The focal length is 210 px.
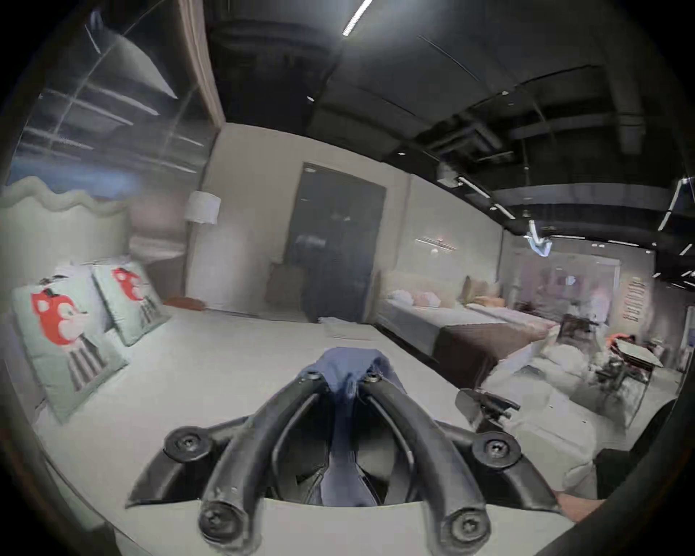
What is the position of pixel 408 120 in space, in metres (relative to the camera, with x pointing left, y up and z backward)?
(-0.712, 1.864, -1.907)

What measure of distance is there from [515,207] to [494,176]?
1.00m

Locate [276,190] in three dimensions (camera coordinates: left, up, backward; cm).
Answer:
(100.1, 122.0, -262.2)

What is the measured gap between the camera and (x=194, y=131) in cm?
148.1

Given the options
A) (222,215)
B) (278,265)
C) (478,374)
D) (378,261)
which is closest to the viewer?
(478,374)

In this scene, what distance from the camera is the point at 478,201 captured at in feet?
12.93

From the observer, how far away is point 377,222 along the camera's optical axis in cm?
325.5

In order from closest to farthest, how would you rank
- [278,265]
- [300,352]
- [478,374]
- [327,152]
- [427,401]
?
[427,401], [300,352], [478,374], [278,265], [327,152]

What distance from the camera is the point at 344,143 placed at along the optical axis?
2.73 m

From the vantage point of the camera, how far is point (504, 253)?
481.5 cm

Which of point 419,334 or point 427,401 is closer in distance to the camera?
point 427,401

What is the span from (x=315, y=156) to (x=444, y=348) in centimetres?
305.5

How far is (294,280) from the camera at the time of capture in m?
2.05

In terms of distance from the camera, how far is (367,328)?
5.043 ft

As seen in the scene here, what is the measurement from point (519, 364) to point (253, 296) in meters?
3.56

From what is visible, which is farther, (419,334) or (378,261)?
(378,261)

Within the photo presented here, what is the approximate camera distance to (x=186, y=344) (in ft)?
2.36

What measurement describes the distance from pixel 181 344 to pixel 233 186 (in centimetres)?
243.4

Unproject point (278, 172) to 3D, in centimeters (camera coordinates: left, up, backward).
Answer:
(98.9, 150.1, -258.6)

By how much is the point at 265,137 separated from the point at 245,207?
111.1cm

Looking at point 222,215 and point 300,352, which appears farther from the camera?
point 222,215

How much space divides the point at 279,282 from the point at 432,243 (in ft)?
9.79

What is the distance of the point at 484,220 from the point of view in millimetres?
4296
